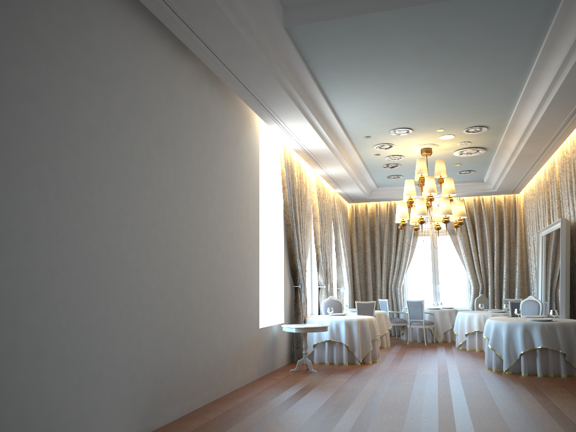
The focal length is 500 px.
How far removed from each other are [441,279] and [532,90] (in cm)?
1482

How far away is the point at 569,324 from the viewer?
7.97 meters

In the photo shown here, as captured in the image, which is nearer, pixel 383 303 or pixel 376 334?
pixel 376 334

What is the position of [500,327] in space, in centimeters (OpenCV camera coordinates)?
(356, 186, 836)

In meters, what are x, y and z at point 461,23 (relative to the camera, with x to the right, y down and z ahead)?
(1.95, -2.17, 5.61)

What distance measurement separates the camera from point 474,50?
6259mm

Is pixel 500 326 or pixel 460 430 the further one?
pixel 500 326

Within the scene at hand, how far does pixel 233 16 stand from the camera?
503 centimetres

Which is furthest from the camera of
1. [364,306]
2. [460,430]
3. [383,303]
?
[383,303]

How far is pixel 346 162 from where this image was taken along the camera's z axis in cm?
1092

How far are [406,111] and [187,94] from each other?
402cm

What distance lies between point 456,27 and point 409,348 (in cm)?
797

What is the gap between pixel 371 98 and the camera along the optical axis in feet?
25.6

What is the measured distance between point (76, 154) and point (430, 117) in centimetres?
637

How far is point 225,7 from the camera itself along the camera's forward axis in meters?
4.87

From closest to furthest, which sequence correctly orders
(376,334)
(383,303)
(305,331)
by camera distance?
(305,331) → (376,334) → (383,303)

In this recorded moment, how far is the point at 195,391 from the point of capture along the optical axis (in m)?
5.81

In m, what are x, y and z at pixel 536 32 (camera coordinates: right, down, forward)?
(2.90, -2.14, 5.82)

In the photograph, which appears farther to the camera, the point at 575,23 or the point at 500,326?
the point at 500,326

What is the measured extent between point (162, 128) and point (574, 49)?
4813 millimetres

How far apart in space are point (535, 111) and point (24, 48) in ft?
23.6

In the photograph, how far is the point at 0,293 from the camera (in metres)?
3.28

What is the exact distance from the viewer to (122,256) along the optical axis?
4.59m
